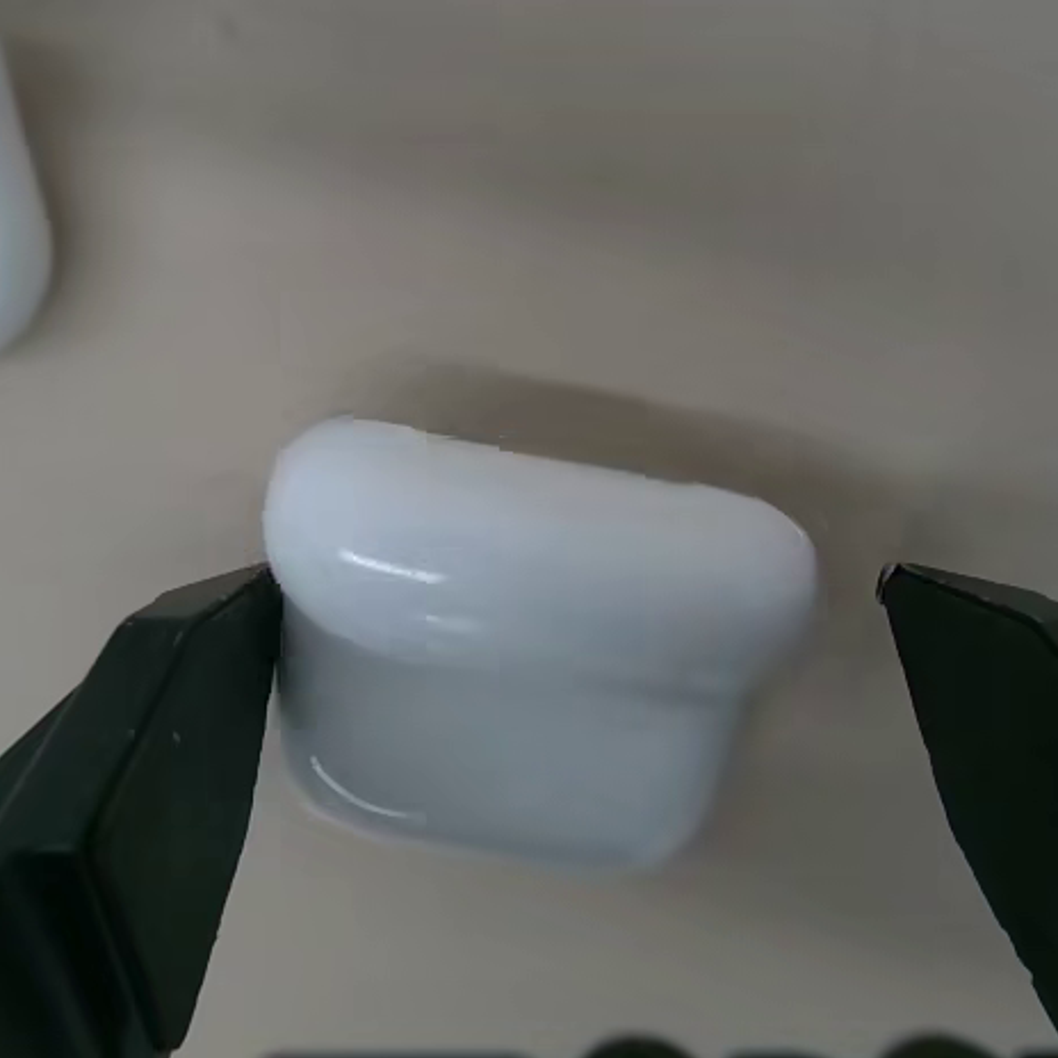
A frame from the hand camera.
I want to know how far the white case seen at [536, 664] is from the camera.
approx. 8.3 centimeters
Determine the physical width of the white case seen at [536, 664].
approx. 4.7 centimeters
